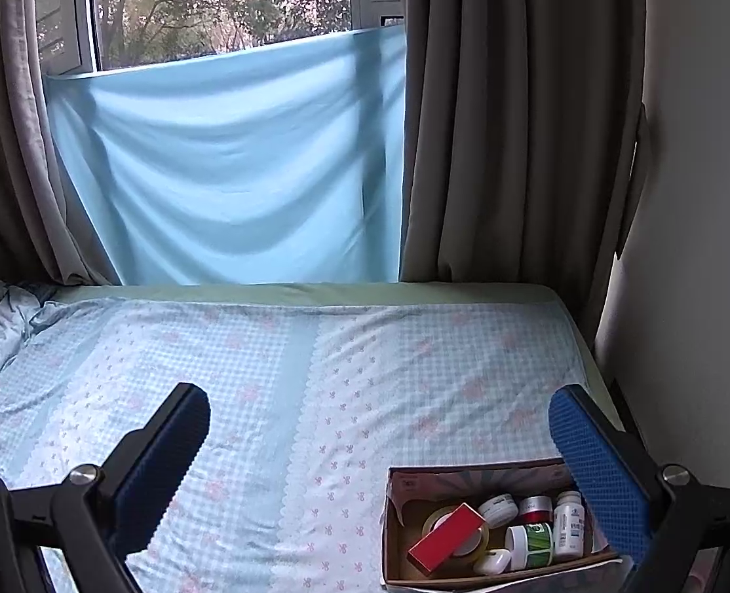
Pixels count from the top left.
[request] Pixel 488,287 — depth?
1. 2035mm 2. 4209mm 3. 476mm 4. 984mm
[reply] 4. 984mm
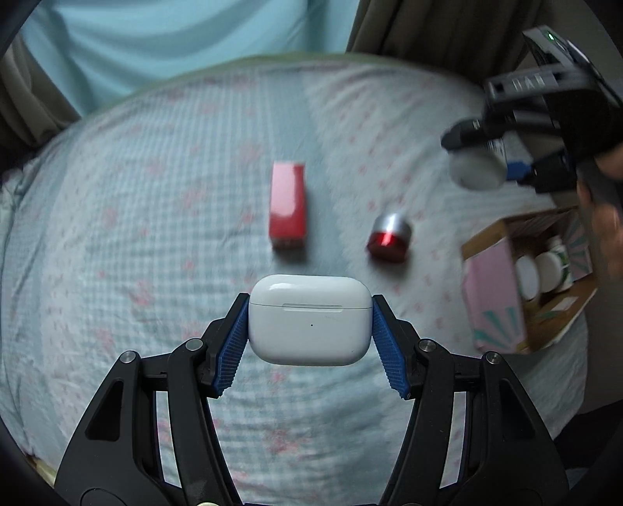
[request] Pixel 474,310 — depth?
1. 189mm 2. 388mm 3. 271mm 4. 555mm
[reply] 3. 271mm
